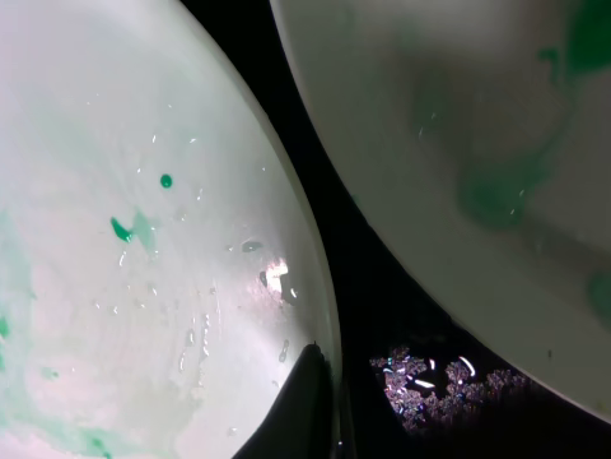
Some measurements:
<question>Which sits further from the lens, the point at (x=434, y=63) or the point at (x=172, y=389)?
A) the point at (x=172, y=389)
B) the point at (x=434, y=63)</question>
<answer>A</answer>
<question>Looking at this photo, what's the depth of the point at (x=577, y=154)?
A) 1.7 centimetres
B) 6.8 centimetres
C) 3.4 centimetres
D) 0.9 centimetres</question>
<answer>B</answer>
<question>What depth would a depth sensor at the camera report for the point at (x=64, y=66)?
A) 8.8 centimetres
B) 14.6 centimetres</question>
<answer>A</answer>
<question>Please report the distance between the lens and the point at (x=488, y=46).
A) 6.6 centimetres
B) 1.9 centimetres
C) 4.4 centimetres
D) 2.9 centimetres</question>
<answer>A</answer>
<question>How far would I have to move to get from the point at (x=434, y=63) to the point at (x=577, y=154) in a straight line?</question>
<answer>2.9 centimetres.</answer>
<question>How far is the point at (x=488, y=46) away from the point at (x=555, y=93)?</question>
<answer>1.4 centimetres.</answer>
